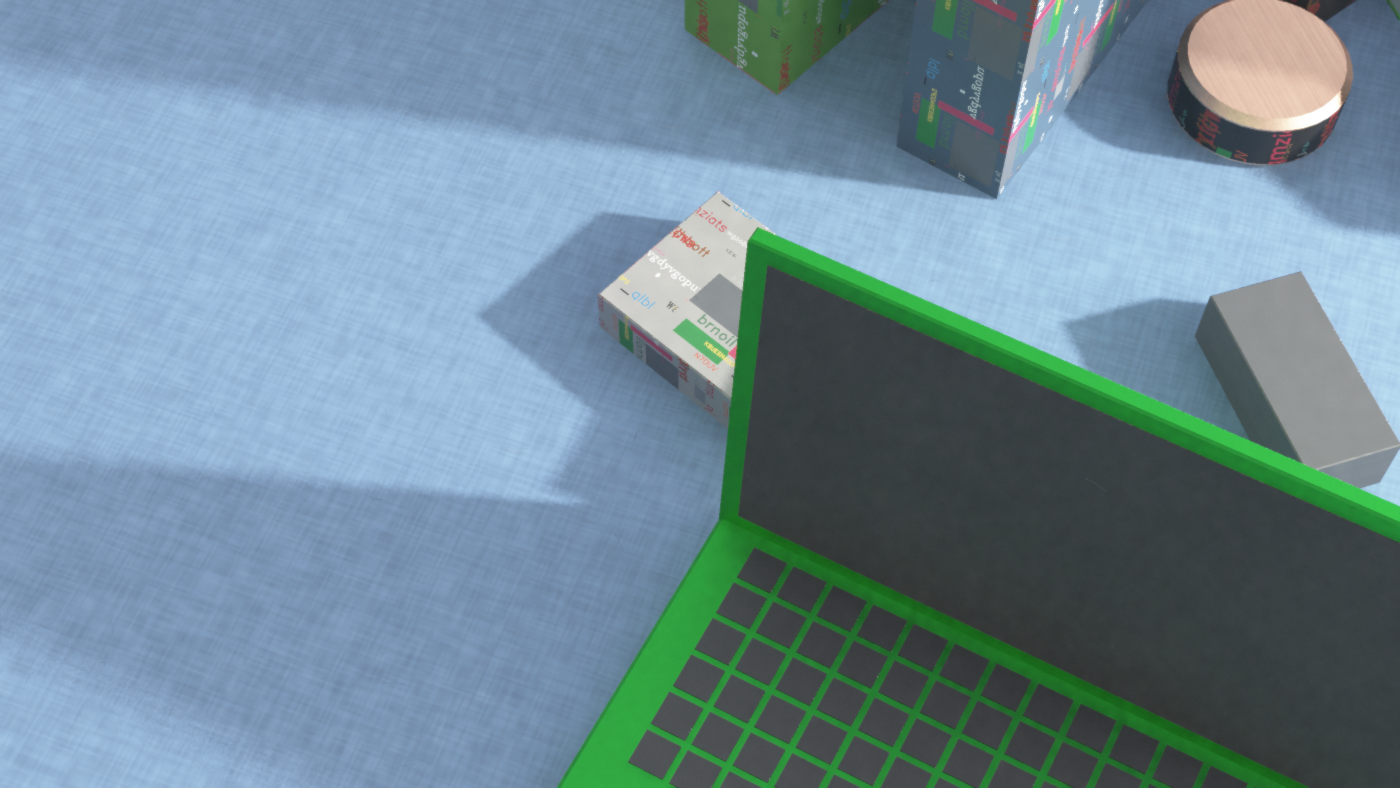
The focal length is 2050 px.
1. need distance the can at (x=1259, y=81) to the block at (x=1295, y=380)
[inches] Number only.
6.7
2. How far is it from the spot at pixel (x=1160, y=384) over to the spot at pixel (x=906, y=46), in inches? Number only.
9.0
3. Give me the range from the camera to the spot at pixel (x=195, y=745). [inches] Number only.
33.4
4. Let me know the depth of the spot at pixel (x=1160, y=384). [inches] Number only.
37.1
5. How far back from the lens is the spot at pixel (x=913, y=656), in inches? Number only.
33.7
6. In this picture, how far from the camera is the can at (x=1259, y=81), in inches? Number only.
39.1
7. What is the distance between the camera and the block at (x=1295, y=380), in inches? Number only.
35.6
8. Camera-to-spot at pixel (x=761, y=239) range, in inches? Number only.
29.3
